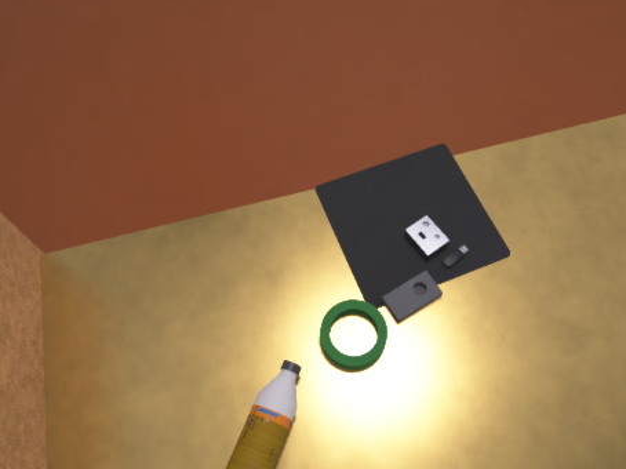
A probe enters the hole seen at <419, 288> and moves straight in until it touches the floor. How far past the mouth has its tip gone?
About 13 mm.
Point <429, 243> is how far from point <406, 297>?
About 105 mm.
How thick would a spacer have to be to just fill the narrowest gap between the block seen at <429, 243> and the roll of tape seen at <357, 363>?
About 129 mm.
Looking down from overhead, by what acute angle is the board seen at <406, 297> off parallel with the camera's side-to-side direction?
About 31°.
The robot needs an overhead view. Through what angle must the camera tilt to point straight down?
About 27°.
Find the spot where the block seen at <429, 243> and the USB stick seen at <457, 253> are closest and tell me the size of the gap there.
About 14 mm.
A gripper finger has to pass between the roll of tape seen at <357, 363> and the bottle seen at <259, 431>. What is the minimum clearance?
About 45 mm.
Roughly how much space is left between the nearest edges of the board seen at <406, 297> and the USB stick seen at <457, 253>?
About 36 mm.
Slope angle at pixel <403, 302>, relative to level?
About 0°.
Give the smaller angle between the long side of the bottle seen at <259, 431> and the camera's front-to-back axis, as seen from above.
About 26°.
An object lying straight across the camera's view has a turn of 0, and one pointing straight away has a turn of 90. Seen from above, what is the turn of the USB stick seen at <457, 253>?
About 38°.
